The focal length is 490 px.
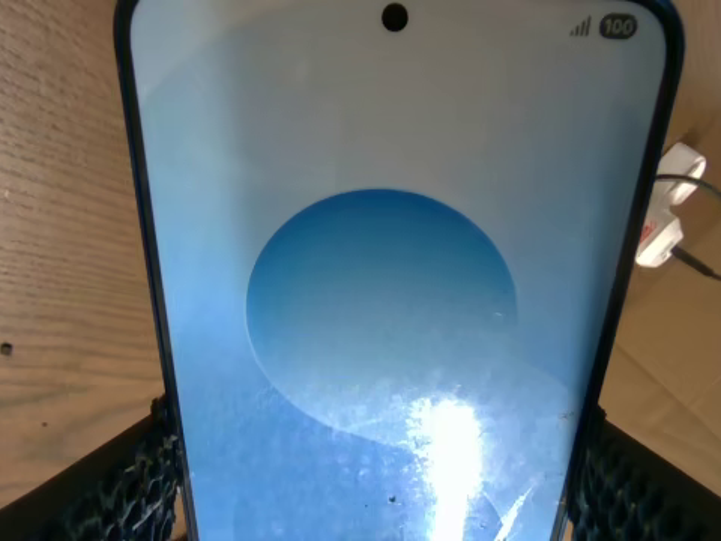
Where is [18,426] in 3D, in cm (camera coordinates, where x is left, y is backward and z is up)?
(15.3, -22.3, -7.0)

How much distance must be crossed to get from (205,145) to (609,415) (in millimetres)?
907

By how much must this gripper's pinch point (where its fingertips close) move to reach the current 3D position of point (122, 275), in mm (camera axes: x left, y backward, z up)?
(97, -101, 32)

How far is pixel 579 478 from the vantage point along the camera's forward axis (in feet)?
0.28

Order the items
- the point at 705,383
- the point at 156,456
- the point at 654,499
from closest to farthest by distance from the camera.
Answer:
1. the point at 654,499
2. the point at 156,456
3. the point at 705,383

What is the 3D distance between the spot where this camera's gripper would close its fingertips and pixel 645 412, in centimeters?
85.7

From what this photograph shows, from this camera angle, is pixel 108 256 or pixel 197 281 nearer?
pixel 197 281

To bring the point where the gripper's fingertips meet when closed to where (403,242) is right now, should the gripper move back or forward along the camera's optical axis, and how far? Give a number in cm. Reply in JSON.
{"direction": "back", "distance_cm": 1.8}

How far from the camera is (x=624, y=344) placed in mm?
820

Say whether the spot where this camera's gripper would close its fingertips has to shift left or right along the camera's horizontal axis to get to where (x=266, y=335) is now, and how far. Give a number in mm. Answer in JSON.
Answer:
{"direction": "left", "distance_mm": 19}

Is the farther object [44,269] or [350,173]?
[44,269]

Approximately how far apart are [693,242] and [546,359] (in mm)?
858

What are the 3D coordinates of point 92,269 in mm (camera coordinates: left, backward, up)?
(101, -187, 0)

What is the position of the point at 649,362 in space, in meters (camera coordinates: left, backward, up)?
(-0.482, -0.791, -0.154)

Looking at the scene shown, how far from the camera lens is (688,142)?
17.53 inches

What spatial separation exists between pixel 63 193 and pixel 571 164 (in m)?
0.16

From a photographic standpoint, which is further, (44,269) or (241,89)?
(44,269)

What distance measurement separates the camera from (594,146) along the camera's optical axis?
0.227 ft

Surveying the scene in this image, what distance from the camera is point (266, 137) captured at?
73 millimetres

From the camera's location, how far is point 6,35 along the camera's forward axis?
12.5 cm

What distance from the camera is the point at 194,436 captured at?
0.09 m

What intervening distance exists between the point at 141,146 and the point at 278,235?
2.4cm

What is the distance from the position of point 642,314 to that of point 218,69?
90.0 cm

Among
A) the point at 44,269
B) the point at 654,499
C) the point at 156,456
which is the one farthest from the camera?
the point at 44,269

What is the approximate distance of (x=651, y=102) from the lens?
6.7 cm

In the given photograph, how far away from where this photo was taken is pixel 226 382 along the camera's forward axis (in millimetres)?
87

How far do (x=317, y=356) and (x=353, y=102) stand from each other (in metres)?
0.04
